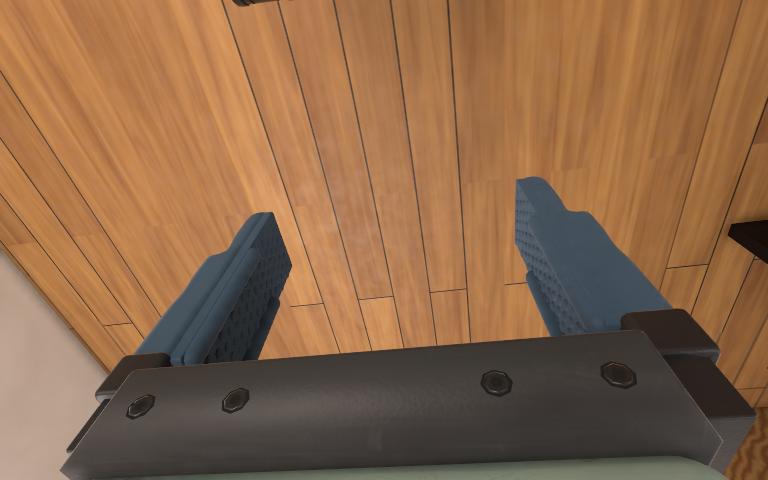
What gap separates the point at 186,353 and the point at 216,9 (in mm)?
965

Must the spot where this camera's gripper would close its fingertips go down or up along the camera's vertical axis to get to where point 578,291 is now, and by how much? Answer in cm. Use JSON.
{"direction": "down", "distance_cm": 1.8}

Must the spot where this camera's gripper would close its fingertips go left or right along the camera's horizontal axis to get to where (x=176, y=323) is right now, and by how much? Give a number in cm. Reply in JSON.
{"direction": "left", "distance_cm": 5.9}

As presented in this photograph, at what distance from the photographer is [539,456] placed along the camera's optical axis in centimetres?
5.0

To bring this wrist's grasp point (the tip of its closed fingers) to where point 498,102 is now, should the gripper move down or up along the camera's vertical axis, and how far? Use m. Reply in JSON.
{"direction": "up", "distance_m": 0.326}

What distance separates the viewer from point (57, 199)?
1.102 meters

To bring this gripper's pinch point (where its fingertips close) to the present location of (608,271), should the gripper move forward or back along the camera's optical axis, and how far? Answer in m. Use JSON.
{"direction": "back", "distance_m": 0.065}

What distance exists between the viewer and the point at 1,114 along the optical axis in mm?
973

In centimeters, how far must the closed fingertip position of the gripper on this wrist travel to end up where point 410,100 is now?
83.2

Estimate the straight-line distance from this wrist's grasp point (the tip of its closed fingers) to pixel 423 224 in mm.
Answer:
951

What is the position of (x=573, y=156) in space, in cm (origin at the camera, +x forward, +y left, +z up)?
(97.1, -48.9, 21.6)

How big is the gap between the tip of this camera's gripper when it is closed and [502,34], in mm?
852

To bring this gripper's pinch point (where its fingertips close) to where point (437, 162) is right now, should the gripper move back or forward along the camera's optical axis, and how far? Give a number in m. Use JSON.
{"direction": "forward", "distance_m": 0.841}

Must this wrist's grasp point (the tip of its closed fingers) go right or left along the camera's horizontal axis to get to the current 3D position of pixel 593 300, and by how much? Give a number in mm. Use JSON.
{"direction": "right", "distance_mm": 42}

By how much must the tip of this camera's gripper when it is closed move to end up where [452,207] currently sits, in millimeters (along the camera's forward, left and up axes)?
(910, -189, 86)

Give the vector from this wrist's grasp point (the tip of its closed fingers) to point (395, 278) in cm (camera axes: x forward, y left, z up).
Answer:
(105.5, -3.3, -12.9)

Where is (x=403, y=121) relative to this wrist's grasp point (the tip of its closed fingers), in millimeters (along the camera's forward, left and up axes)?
(787, -44, 291)

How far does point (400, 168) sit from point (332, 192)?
0.665 ft

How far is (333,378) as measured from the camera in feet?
0.211

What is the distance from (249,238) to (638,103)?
1055 mm
